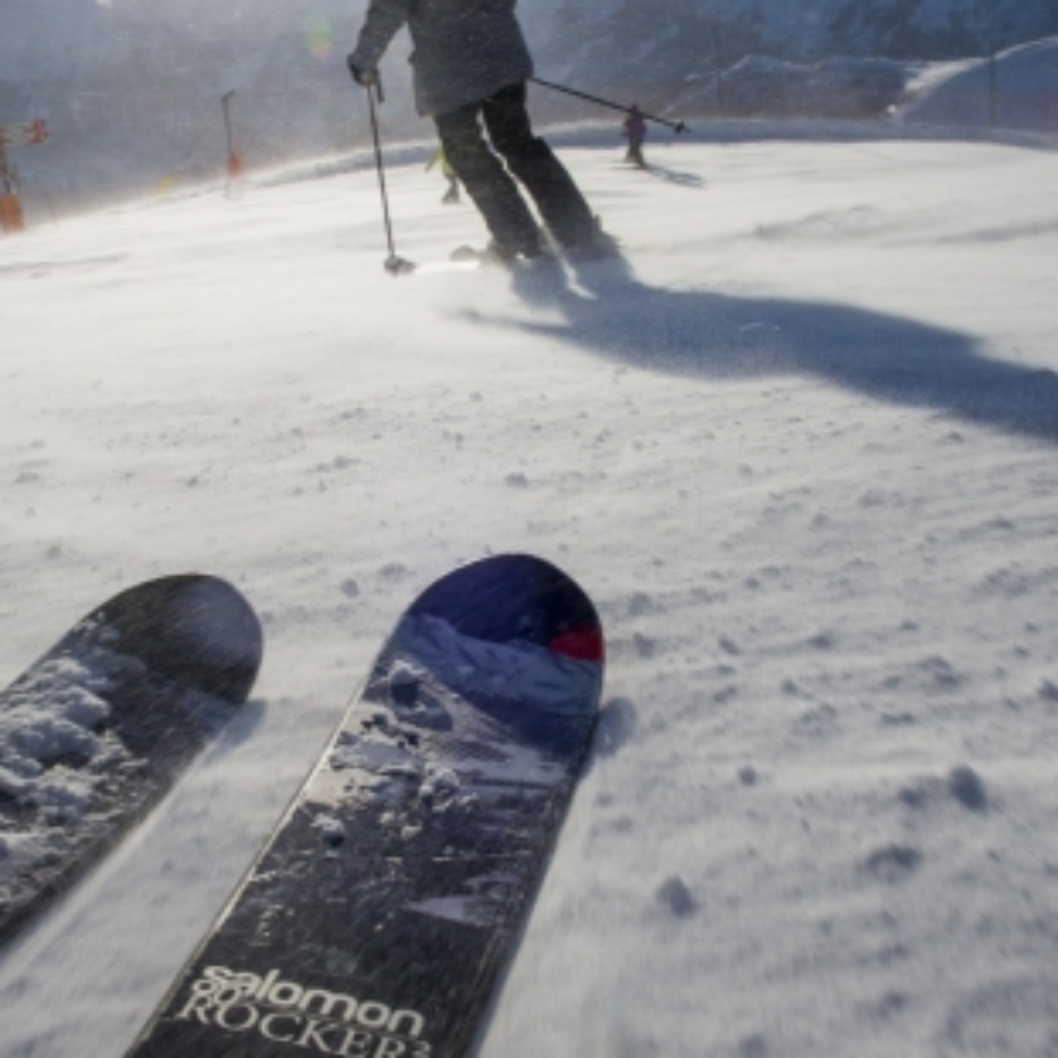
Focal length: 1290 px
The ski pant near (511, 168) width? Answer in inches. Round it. The width of the ski pant near (511, 168) is 14 inches.
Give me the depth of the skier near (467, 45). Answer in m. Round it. The skier near (467, 45) sits 4.65 metres from the camera.
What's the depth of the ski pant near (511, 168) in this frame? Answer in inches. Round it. The ski pant near (511, 168) sits 193 inches from the camera.
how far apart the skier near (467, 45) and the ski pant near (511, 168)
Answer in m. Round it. distance from the skier near (467, 45) to the ski pant near (511, 168) is roughly 0.49 metres
